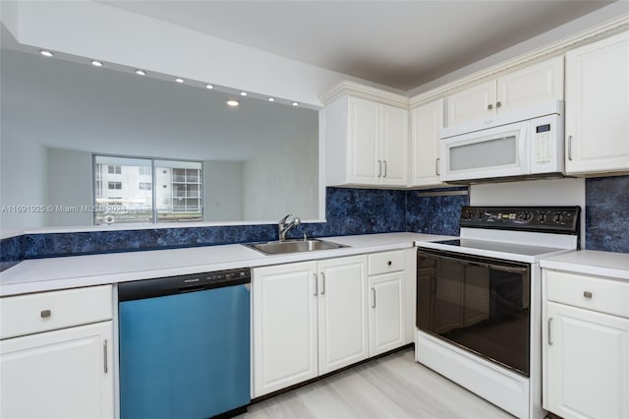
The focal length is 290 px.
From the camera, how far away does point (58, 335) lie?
3.79ft

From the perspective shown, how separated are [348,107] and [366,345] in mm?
1789

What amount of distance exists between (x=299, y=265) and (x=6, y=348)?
1.27 m

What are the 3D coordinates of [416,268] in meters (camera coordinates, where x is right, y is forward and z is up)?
(0.78, 2.19, -0.45)

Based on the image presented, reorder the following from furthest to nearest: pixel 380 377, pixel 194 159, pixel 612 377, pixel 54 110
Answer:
pixel 194 159 > pixel 54 110 > pixel 380 377 > pixel 612 377

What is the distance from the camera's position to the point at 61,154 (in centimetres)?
584

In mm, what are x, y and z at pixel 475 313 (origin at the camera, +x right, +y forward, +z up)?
(991, 1761, -640)

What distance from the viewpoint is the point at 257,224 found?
7.48ft

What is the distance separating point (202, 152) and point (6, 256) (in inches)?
220

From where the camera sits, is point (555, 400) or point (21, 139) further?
point (21, 139)

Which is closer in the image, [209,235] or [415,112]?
[209,235]

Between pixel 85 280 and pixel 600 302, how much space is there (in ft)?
7.47

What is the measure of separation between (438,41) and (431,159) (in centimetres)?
87

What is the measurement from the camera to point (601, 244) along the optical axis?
1.72 m

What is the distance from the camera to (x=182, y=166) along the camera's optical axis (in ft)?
24.7

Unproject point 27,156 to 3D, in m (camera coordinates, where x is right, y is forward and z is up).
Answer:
(-4.38, 4.35, 0.80)

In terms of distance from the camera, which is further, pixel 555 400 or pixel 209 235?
pixel 209 235

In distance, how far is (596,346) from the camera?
52.0 inches

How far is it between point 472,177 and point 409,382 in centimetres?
146

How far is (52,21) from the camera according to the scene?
155 cm

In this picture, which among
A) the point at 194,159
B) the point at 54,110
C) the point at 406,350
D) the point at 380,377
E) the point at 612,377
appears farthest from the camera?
the point at 194,159

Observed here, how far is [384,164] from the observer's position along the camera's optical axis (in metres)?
2.44

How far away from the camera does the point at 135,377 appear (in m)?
1.30
